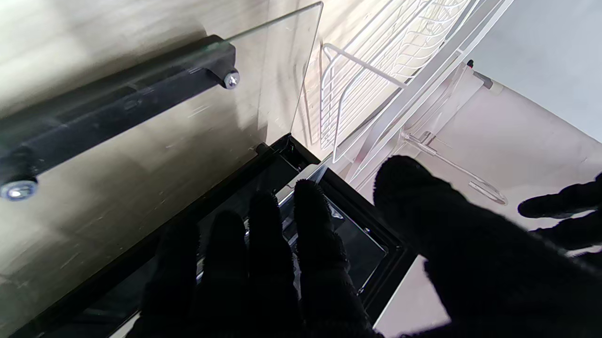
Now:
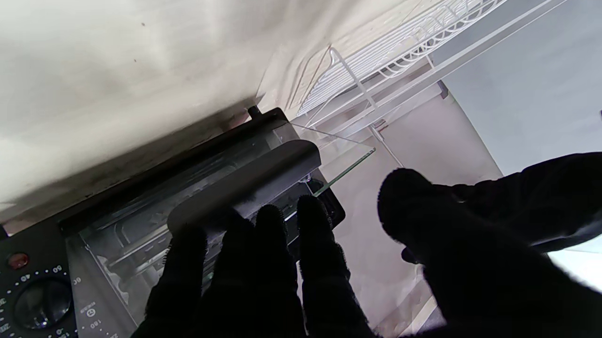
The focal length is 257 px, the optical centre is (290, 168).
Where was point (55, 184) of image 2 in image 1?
[19, 285]
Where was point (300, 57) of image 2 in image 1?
[289, 61]
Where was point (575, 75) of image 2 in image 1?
out of view
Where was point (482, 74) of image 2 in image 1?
[525, 51]
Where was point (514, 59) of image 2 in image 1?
[556, 21]
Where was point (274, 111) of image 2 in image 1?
[284, 140]
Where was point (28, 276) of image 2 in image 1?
out of view
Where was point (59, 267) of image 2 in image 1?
out of view
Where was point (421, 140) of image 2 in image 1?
[483, 140]
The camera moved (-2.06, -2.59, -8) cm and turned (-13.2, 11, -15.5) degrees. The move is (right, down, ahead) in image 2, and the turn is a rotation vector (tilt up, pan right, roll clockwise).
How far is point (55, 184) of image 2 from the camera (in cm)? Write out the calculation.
Same point in image 1: (19, 285)
Lens distortion: too large to triangulate
Depth: about 21.7 cm
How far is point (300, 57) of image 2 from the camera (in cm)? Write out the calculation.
Same point in image 1: (289, 61)
Lens distortion: small
Corrected for the turn = (289, 61) rotated by (13.2, -11, 15.5) degrees = (278, -21)
Parallax in y = -21 - 57 = -78 px
Pixels from centre = -21 - 168 = -189 px
Depth = (focal length * move down - pixels from centre * move ahead) / parallax = (257 * (-2.59) - (-189) * (-8)) / (-78) = (-665.63 - 1512) / (-78) = -2177.63 / (-78) = 27.9 cm
